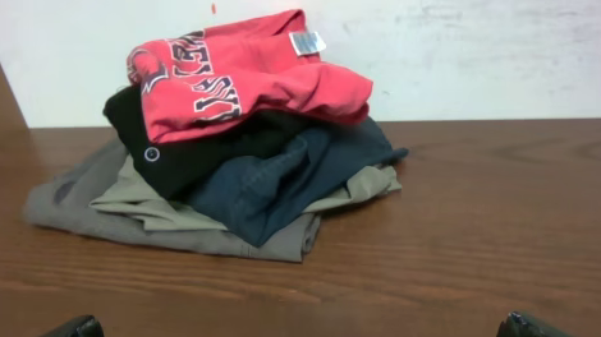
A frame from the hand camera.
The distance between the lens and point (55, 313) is 13in.
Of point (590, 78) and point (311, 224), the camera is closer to point (311, 224).
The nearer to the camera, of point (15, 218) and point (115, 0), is point (15, 218).
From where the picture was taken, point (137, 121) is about 15in away.
